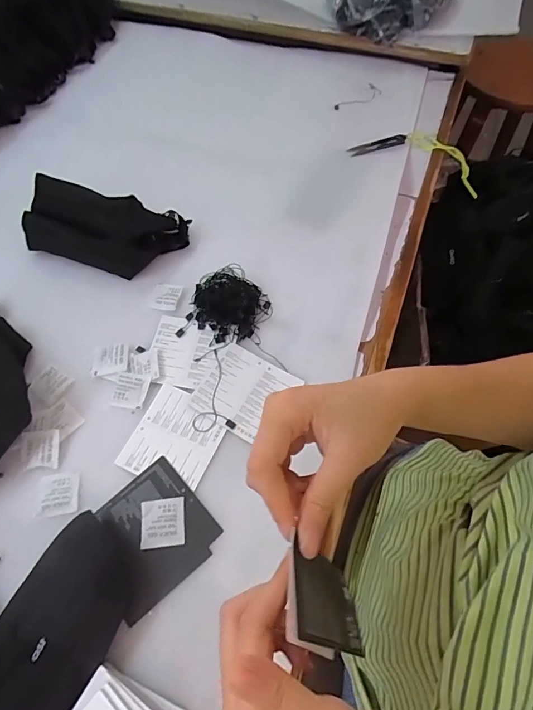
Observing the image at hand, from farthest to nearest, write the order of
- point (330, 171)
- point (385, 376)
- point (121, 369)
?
1. point (330, 171)
2. point (121, 369)
3. point (385, 376)

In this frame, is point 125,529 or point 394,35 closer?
point 125,529

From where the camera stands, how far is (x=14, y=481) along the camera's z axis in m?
0.43

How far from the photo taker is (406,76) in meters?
0.74

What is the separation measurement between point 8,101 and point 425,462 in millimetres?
838

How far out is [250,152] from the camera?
719 millimetres

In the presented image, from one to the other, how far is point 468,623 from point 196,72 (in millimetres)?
863

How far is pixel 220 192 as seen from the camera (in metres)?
0.78

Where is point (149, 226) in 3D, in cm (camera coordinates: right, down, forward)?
(-15.3, -16.8, 54.2)

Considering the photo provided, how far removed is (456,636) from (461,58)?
0.84m

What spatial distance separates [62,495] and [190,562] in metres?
0.14

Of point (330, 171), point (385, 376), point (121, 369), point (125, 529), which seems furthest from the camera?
point (330, 171)

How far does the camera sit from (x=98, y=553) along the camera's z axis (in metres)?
0.38

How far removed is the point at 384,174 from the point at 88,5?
670 millimetres

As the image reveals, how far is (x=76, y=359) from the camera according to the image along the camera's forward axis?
492 millimetres

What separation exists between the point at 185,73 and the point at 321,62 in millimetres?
250

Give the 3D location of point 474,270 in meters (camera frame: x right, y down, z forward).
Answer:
(0.379, -0.154, 0.770)

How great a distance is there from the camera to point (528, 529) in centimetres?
29.8

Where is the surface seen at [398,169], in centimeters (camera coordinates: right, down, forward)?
(20.9, -29.5, 66.5)

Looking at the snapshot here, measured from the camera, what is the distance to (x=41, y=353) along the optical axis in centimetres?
49.7

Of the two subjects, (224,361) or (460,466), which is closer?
(460,466)

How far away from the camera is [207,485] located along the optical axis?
0.42 metres
